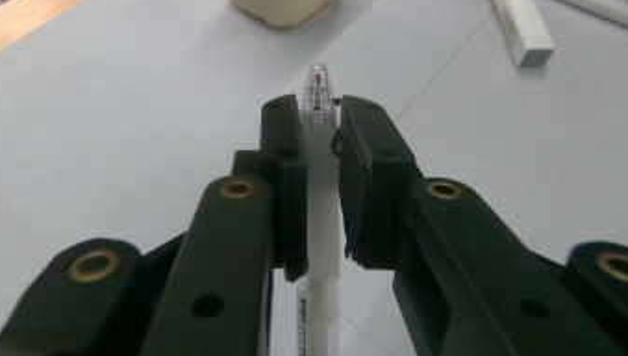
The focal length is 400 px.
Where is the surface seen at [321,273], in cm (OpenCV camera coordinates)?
(0.2, 2.4, 10.1)

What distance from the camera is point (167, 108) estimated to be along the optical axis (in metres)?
0.28

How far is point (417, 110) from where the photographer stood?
0.28 m

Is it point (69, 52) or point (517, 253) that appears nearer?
point (517, 253)

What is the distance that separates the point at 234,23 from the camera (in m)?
0.33

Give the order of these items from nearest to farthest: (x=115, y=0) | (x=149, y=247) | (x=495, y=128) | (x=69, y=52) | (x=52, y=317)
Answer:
1. (x=52, y=317)
2. (x=149, y=247)
3. (x=495, y=128)
4. (x=69, y=52)
5. (x=115, y=0)

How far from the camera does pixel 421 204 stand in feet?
0.25

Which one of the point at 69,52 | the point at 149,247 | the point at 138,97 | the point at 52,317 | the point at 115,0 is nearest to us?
the point at 52,317

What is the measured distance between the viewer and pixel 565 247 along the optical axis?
0.740 feet

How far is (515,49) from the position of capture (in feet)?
0.96

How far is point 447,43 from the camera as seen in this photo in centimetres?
30.8

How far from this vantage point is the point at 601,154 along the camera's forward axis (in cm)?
25.5

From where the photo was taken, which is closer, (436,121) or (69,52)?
(436,121)

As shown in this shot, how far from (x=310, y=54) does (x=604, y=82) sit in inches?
8.10

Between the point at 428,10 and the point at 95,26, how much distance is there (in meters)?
0.28

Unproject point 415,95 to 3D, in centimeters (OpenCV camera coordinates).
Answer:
(7.0, -5.7, 28.2)

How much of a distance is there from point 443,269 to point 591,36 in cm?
33.0

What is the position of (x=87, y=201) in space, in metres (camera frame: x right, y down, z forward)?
(-0.142, 0.015, 0.244)

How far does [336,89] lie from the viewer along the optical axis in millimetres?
287

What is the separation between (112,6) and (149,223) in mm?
224

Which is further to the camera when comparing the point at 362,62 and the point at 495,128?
the point at 362,62

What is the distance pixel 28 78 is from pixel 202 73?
0.460 ft

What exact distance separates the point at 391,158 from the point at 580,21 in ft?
1.06
